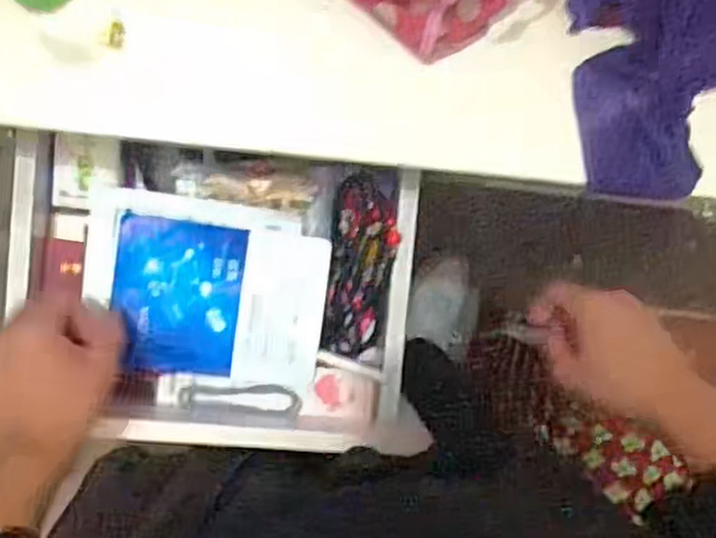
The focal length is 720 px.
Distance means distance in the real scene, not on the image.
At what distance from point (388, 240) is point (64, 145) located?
275mm

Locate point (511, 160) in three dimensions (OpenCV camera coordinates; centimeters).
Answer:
(11.7, -8.3, 55.2)

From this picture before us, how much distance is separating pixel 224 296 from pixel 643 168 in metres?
0.34

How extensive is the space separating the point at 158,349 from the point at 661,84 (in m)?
0.43

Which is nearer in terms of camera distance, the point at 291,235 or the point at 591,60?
the point at 591,60

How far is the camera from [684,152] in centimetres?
52.8

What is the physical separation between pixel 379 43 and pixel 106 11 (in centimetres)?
19.0

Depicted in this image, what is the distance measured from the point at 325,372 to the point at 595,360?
21.9 centimetres

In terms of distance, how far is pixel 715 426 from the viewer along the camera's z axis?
42.1 cm

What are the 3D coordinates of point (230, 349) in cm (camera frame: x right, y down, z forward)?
(-10.3, 6.6, 58.7)

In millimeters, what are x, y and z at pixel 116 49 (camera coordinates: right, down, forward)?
(-161, -146, 483)

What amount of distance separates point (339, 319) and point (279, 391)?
79 mm

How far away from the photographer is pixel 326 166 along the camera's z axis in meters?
0.60

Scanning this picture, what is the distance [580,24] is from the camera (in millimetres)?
516

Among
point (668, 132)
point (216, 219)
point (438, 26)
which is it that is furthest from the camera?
point (216, 219)

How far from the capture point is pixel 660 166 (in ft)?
1.75

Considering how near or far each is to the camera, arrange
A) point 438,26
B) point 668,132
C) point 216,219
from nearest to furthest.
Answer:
point 438,26
point 668,132
point 216,219

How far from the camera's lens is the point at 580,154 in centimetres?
52.9

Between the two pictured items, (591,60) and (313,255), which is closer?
(591,60)

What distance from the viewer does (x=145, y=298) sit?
1.840 feet

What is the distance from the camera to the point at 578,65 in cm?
51.8

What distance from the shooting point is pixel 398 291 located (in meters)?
0.60
